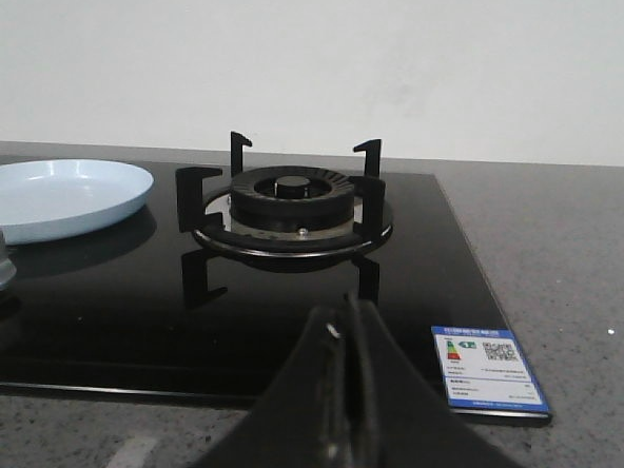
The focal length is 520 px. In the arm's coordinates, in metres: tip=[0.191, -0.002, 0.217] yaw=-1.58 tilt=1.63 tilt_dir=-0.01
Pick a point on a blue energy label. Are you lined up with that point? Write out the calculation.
Blue energy label: pixel (488, 368)
Going straight down, the gripper lands: below the picture
Error right in the picture ≈ 0.075 m
Error up in the picture ≈ 0.130 m
Picture right, in the arm's axes = (cos(yaw), sin(yaw)) = (cos(-1.58), sin(-1.58)) = (-0.009, -1.000)
Picture up, in the arm's axes = (-sin(yaw), cos(yaw)) = (1.000, -0.009)
Move = error right × picture right + error up × picture up = 0.075 × (-0.009, -1.000) + 0.130 × (1.000, -0.009) = (0.129, -0.076) m
Target = tip + move = (0.191, -0.002) + (0.129, -0.076) = (0.320, -0.078) m
Length of the move = √(0.129² + (-0.076)²) = 0.150 m
Lined up (within 0.02 m)? 0.150 ≥ 0.02, so no
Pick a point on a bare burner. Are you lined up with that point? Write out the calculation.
Bare burner: pixel (290, 206)
Going straight down, the gripper lands: below the picture
Error right in the picture ≈ -0.041 m
Error up in the picture ≈ 0.288 m
Picture right, in the arm's axes = (cos(yaw), sin(yaw)) = (cos(-1.58), sin(-1.58)) = (-0.009, -1.000)
Picture up, in the arm's axes = (-sin(yaw), cos(yaw)) = (1.000, -0.009)
Move = error right × picture right + error up × picture up = -0.041 × (-0.009, -1.000) + 0.288 × (1.000, -0.009) = (0.288, 0.038) m
Target = tip + move = (0.191, -0.002) + (0.288, 0.038) = (0.479, 0.036) m
Length of the move = √(0.288² + 0.038²) = 0.290 m
Lined up (within 0.02 m)? 0.290 ≥ 0.02, so no
